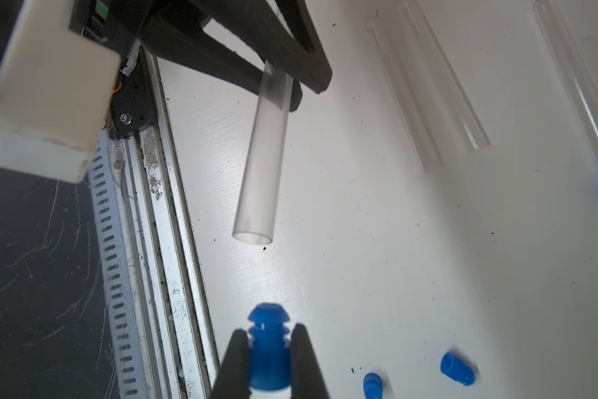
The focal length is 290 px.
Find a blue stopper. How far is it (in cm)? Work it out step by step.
Location: (268, 357)
Endpoints: (250, 347), (288, 347)
Size in the image = 288 - 250 = 38 px
True size: about 1.2 cm
Depth = focal length * true size / size in the image = 290 * 1.2 / 38 = 9.2 cm
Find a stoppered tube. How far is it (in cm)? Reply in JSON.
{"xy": [582, 94], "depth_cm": 22.6}
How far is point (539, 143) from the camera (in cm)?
23.1
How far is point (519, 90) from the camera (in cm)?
23.9
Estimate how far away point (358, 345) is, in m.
0.257
